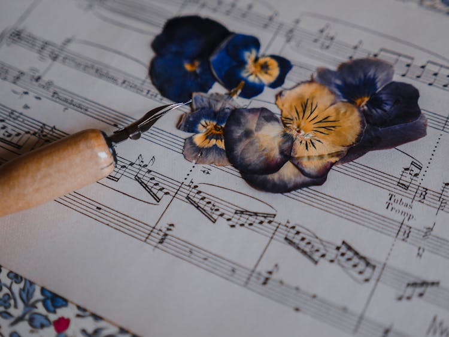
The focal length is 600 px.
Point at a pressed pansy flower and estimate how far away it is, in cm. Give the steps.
Location: (293, 138)
Endpoints: (229, 160), (361, 114)
Apparent size = √((361 - 229)² + (160 - 114)²) = 140 px
True size ≈ 4.6 cm
Distance = focal length × true size / apparent size = 600 × 4.6 / 140 = 19.7 cm
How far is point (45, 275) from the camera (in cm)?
18.7
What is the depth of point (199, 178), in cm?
19.9
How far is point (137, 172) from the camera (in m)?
0.200
